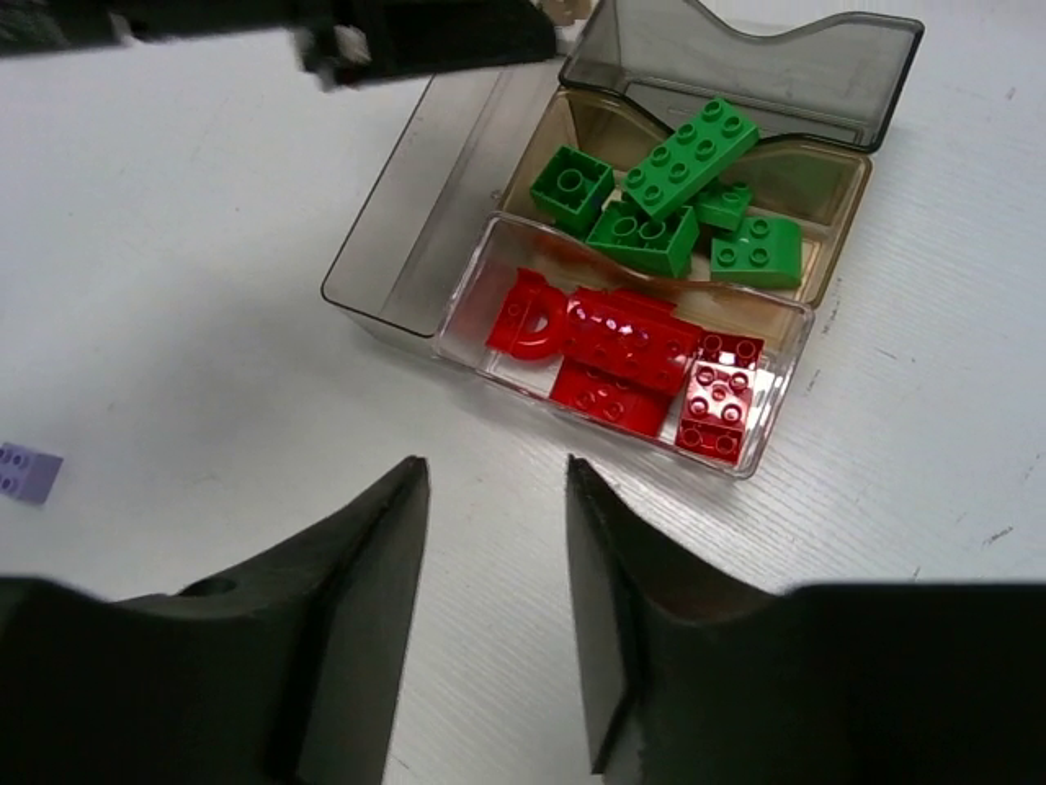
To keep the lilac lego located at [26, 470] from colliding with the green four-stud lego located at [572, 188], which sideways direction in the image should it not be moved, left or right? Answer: right
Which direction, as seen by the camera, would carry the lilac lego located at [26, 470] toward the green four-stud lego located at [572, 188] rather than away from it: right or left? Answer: right
